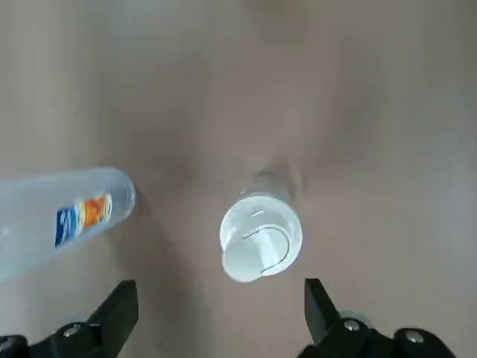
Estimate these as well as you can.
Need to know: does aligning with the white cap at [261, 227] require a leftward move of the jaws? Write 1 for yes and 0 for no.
0
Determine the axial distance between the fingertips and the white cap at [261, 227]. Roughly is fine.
2 centimetres ahead.
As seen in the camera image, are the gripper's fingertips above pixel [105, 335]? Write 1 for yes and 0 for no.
1.
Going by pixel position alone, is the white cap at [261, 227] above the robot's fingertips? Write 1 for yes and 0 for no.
1.
